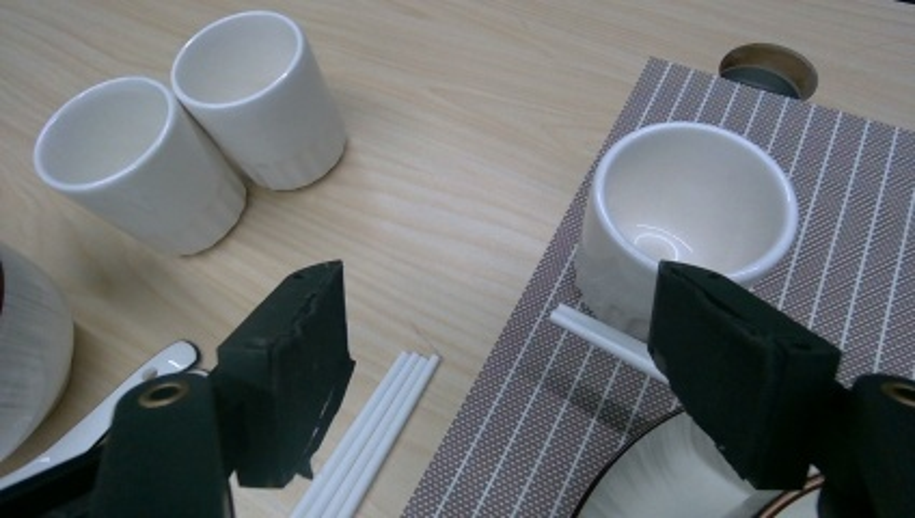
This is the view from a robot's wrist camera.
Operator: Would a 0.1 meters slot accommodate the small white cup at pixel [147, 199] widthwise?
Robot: Yes.
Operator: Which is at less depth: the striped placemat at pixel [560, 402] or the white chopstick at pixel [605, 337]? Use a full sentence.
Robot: From the camera's viewpoint, the closer of the striped placemat at pixel [560, 402] and the white chopstick at pixel [605, 337] is the white chopstick.
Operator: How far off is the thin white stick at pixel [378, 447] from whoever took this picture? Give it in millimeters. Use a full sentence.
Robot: The camera is separated from the thin white stick at pixel [378, 447] by 192 millimeters.
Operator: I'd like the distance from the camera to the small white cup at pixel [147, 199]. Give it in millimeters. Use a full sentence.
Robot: Relative to the camera, the small white cup at pixel [147, 199] sits at a depth of 199 millimeters.
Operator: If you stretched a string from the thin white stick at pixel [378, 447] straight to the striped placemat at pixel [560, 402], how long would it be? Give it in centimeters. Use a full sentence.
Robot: The actual distance between the thin white stick at pixel [378, 447] and the striped placemat at pixel [560, 402] is close to 7.7 centimeters.
